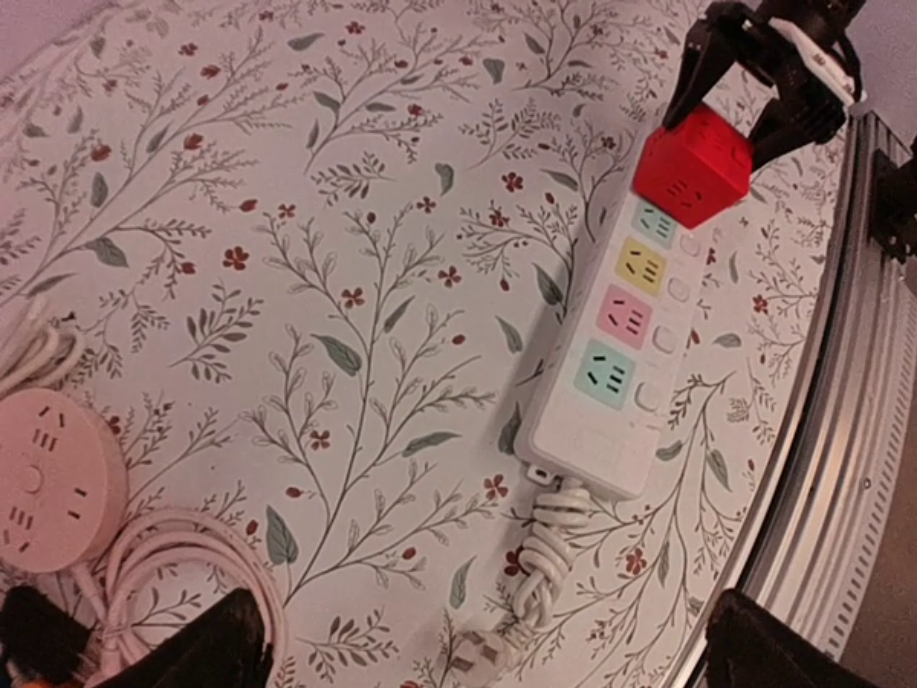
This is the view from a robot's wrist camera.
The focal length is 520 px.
(1) Would the strip at pixel (657, 401) need a longer hook than the round white socket at pixel (38, 482) to pull it in to the camera?
Solution: yes
(2) Taking x as the pixel column, increasing rightward, which object would argmax over x return: the cube at pixel (693, 165) or the round white socket at pixel (38, 482)?
Solution: the cube
(3) Which side of the strip at pixel (657, 401) needs a block so the round white socket at pixel (38, 482) can't slide sideways into it, left or right, from the camera's view?
Solution: left
(4) Judging by the camera image, is 'the gripper is not to the right of the cube at pixel (693, 165)' false or true?
Solution: true
